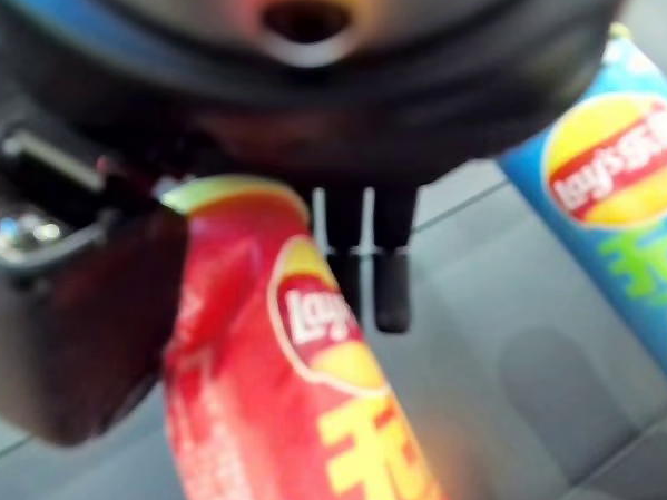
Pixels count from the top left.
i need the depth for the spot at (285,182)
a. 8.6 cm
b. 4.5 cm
a
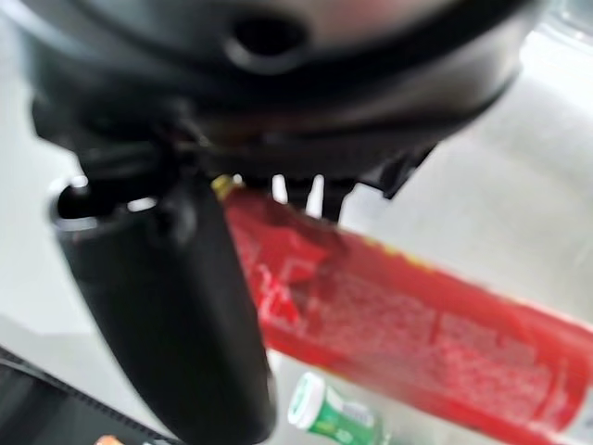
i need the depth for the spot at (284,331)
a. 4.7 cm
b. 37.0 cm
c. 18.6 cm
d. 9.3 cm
d
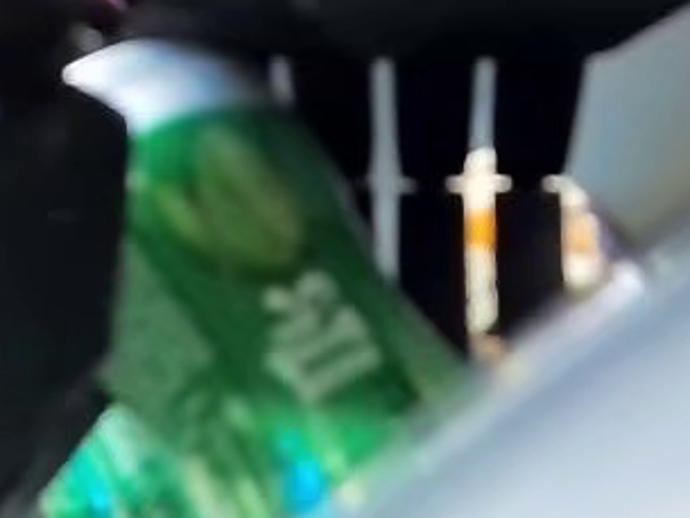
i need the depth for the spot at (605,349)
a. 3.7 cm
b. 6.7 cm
b
